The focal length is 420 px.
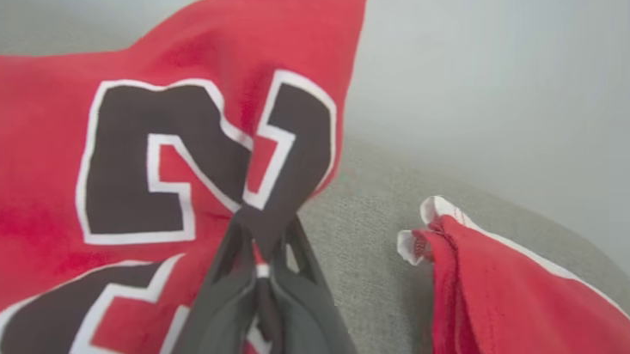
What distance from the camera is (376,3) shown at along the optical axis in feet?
1.333

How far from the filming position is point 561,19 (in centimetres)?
39.2

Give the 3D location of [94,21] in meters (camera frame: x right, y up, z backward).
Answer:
(-0.243, 0.172, -0.456)

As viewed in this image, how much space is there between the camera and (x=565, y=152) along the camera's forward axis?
47.1cm

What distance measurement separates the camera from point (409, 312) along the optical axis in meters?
0.223

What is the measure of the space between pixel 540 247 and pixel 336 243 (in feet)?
0.597

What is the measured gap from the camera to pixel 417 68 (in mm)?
439

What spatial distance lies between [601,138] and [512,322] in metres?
0.356

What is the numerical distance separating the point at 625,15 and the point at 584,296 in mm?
287

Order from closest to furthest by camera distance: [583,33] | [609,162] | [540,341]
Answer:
[540,341]
[583,33]
[609,162]

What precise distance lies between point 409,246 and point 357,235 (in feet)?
0.099

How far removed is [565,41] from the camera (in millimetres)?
404

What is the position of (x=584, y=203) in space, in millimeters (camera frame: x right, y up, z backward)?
(308, -31, -506)

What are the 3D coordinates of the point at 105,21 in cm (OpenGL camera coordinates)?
(-23.0, 17.1, -45.6)

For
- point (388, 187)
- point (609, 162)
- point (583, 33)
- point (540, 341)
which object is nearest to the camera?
point (540, 341)

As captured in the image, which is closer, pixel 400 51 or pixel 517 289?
pixel 517 289

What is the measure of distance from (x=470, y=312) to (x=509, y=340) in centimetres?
1.9

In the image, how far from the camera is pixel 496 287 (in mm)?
193

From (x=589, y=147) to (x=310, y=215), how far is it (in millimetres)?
365

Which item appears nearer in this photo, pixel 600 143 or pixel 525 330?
pixel 525 330

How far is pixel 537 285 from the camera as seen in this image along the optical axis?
20.5 cm

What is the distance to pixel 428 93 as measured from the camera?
454 millimetres
